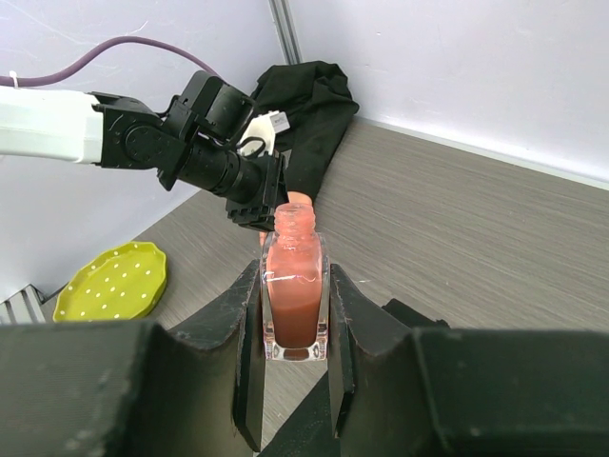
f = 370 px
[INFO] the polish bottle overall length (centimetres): 4.8
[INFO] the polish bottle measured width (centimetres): 1.9
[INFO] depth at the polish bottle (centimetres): 10.6
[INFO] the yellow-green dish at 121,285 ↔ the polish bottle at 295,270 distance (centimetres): 60.8
